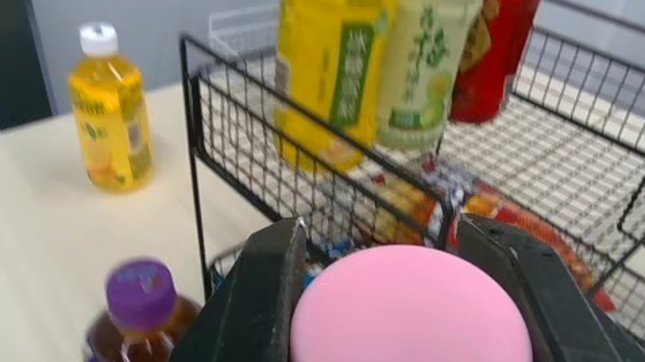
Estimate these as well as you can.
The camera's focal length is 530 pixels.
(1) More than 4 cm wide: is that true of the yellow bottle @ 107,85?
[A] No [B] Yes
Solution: [B]
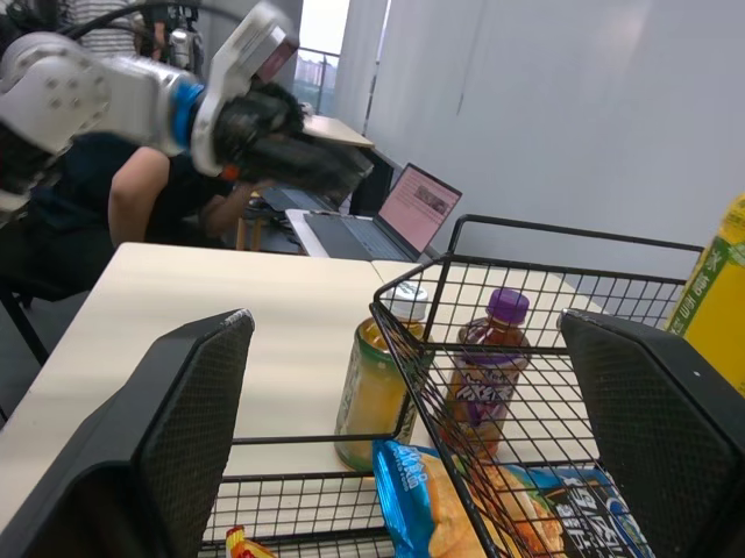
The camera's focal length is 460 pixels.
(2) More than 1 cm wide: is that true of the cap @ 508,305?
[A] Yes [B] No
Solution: [A]
